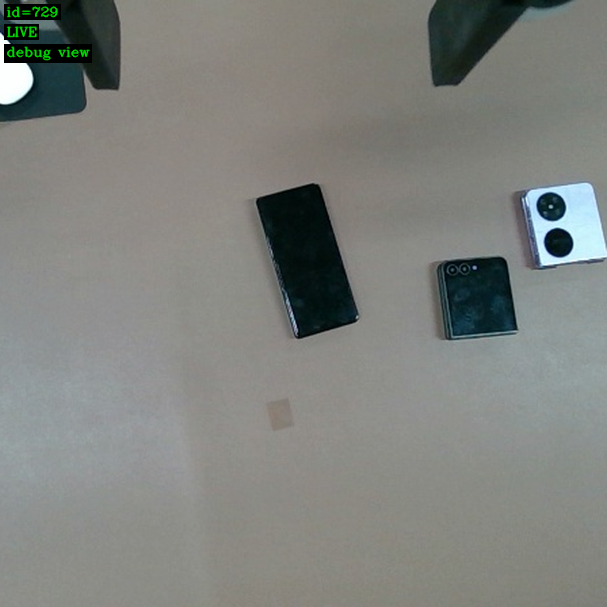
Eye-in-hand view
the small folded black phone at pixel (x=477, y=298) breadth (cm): 7.5
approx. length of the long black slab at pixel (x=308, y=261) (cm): 15.8
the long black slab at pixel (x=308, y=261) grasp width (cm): 7.2
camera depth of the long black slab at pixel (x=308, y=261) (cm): 56.3
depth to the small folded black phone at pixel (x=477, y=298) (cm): 55.4
